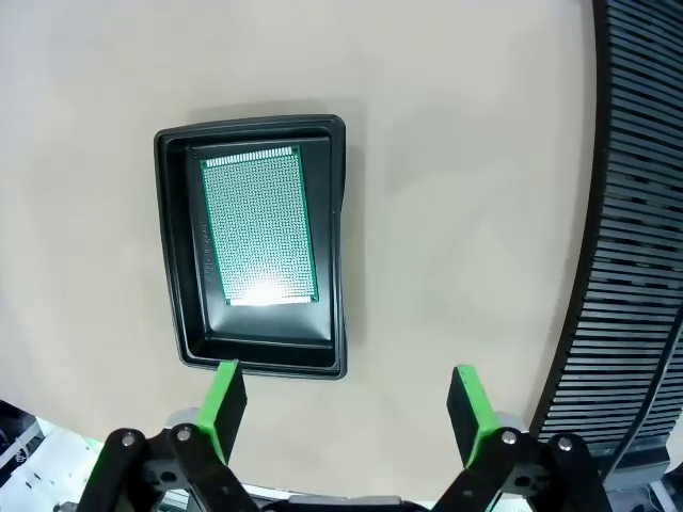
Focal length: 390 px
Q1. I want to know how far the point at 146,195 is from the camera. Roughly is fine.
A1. 289mm

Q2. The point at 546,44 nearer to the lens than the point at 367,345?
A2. Yes

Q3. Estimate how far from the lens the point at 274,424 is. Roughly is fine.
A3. 341mm

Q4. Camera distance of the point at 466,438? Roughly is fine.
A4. 108mm

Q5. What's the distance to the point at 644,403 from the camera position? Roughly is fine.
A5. 260mm

